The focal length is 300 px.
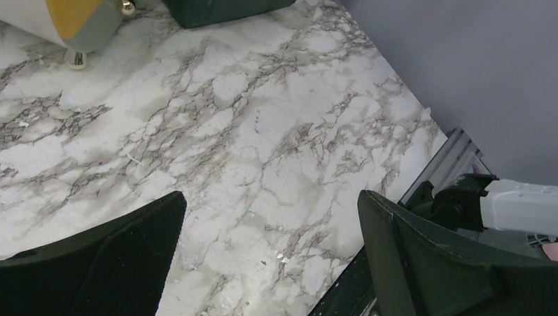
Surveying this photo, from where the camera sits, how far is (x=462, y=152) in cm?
68.7

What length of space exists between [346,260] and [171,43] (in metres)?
0.428

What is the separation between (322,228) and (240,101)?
0.236 meters

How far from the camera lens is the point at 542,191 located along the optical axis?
36.9 centimetres

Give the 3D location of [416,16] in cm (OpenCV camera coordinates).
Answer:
(29.9, -30.6, 64.8)

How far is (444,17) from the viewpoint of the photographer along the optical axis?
61.3cm

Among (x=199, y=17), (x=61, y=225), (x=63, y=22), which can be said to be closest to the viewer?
(x=63, y=22)

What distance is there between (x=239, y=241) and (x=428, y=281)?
1.138 feet

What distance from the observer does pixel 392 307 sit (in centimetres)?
10.5

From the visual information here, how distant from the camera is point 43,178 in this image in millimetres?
339

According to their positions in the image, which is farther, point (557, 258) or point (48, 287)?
point (557, 258)

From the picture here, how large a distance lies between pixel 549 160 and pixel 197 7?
74.1cm

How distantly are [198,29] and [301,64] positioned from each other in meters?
0.191

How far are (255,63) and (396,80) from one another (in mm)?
342

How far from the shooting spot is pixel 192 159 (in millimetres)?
417

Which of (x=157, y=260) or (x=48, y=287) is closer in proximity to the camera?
(x=48, y=287)

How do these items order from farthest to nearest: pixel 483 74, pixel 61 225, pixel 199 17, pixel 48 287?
pixel 483 74 > pixel 199 17 > pixel 61 225 > pixel 48 287

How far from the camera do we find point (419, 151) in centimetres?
62.4

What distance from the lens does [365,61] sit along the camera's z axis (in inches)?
25.89

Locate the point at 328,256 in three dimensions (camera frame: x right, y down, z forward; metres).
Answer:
(0.074, 0.146, 0.451)

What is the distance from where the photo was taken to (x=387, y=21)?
2.282 feet

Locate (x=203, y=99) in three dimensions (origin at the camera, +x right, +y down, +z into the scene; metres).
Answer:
(-0.113, -0.087, 0.457)

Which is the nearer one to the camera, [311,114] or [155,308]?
[155,308]
